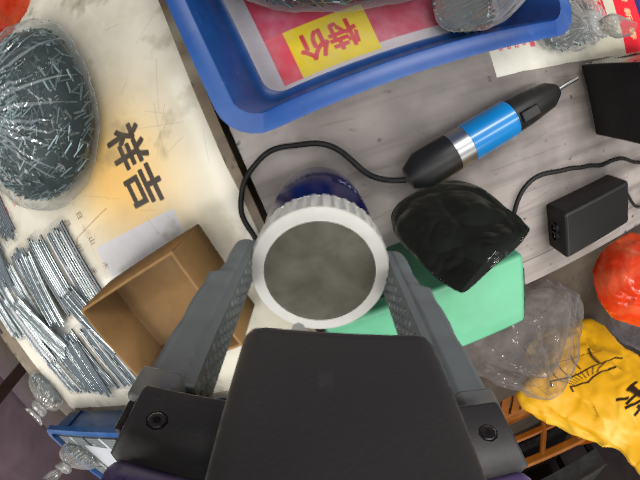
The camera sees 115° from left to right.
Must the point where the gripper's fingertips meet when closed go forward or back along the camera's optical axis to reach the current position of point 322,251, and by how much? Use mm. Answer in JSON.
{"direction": "back", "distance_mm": 22}

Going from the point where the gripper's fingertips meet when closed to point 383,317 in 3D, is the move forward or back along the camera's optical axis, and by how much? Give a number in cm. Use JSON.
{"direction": "forward", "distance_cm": 3.1}

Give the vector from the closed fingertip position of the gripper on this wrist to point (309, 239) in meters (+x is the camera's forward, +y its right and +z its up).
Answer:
(-0.024, -0.005, 0.011)

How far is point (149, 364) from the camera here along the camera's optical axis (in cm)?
28.5

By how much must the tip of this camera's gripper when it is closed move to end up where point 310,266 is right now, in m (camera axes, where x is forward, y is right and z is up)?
(-0.019, -0.004, -0.002)

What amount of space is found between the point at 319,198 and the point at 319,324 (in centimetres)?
6.5

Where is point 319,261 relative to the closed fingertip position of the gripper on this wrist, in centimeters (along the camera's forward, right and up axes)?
(-2.0, 0.0, 0.0)

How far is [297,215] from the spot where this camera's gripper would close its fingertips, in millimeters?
37

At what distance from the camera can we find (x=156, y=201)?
0.258 m

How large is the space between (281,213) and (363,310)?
0.212 ft

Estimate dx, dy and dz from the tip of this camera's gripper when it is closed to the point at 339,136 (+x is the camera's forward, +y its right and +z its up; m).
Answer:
(0.071, 0.015, 0.092)

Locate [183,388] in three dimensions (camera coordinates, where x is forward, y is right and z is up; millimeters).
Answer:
(70, -35, -38)

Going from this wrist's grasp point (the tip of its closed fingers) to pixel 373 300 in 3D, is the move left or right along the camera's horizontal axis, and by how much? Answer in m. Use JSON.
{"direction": "right", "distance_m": 0.027}

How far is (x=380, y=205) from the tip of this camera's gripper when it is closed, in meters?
0.113

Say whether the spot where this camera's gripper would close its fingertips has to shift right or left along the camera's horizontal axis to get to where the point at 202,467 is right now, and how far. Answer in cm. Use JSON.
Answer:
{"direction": "left", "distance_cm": 2.0}

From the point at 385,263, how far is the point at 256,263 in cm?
6.1

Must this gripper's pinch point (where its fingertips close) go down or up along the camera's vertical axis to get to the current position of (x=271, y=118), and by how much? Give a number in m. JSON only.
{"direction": "up", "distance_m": 0.080}

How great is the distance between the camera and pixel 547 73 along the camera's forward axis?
0.211 meters

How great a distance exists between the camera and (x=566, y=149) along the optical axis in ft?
0.780

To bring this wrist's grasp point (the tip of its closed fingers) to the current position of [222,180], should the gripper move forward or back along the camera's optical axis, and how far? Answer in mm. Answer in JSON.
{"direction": "forward", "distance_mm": 84}
